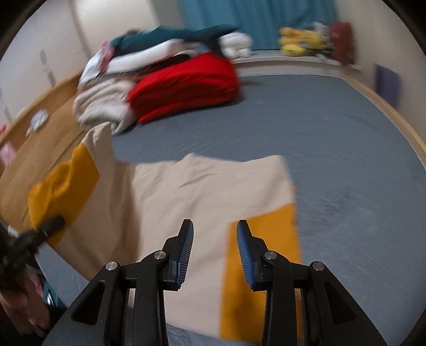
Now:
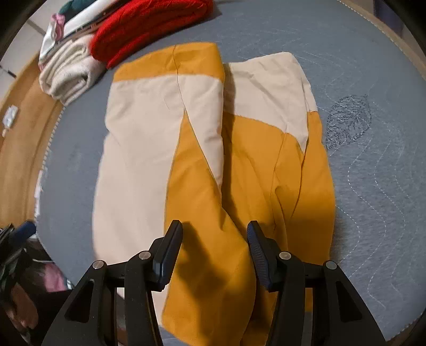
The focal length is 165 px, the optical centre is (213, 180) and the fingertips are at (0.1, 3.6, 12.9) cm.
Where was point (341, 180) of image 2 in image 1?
[314, 255]
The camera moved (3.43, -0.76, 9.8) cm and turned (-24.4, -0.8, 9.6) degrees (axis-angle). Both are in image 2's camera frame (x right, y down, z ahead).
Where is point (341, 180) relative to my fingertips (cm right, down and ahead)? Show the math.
Match in image 1: (314, 255)
Lens distortion: noticeable, but triangulation still works here
With the camera's turn undone = (314, 255) rotated by (24.4, 0.8, -9.6) degrees = (315, 164)
Parallax in x = 315 - 341 = -26 px
Pixels from centre = 315 - 213 = 102 px
Depth = (focal length * move right - pixels from centre * move ahead) / parallax = (165 * 3.43 - 102 * 9.8) / (-26) = (565.95 - 999.6) / (-26) = -433.65 / (-26) = 16.7 cm
Right of the camera ~ 16.7 cm
Down from the camera ~ -0.1 cm
From the fingertips = (right, down, depth) - fingertips = (16.7, -0.1, 16.7) - (0.1, 3.6, 12.9) = (16.6, -3.7, 3.8) cm
Between the fingers? no
